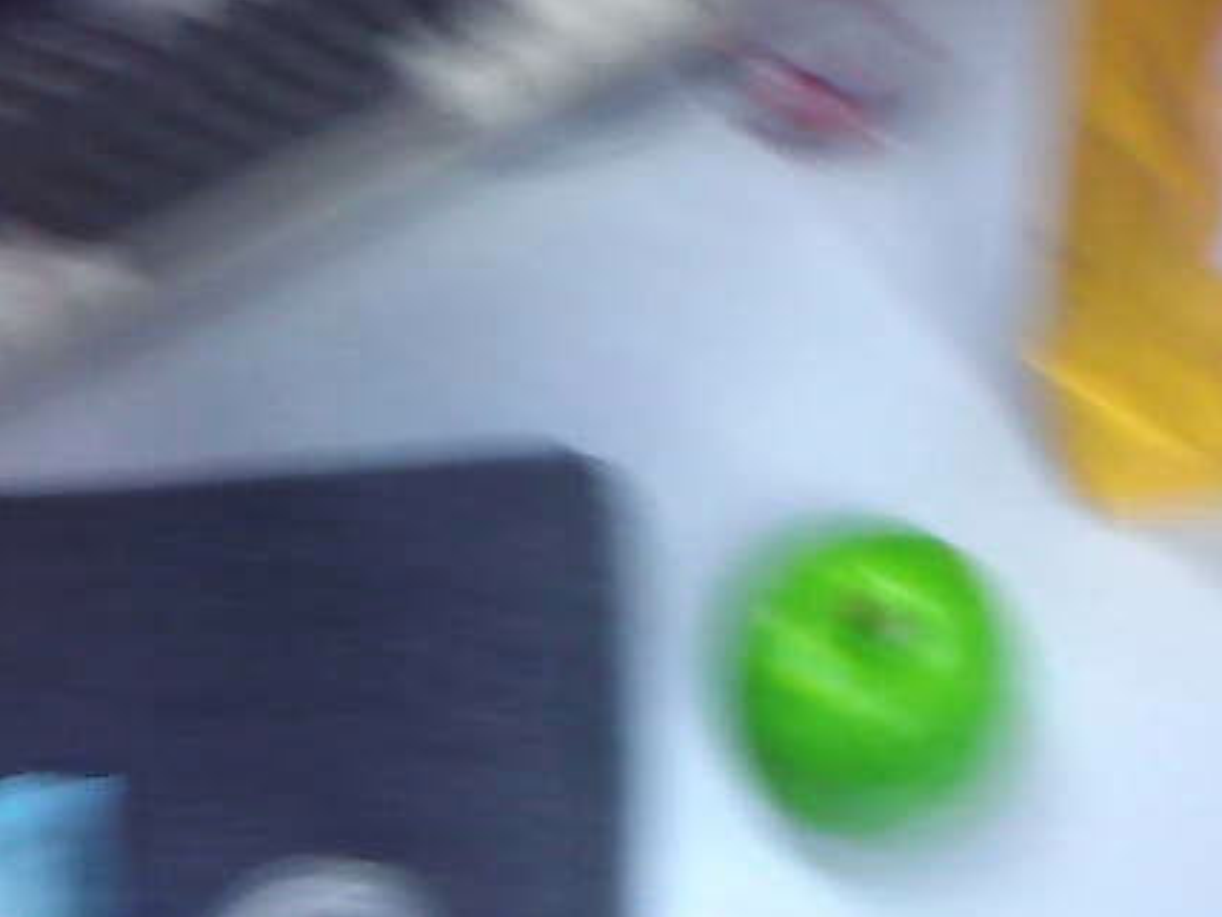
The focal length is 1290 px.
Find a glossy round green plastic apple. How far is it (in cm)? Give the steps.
Location: (869, 658)
Opposite edges: (740, 679), (1003, 679)
Span in the image = 1003 - 740 = 263 px
Physical span ≈ 6.3 cm
Distance = focal length · physical span / span in the image = 1290 · 6.3 / 263 = 30.9 cm
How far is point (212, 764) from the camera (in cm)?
33.4
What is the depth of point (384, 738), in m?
0.337
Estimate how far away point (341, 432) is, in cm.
41.5
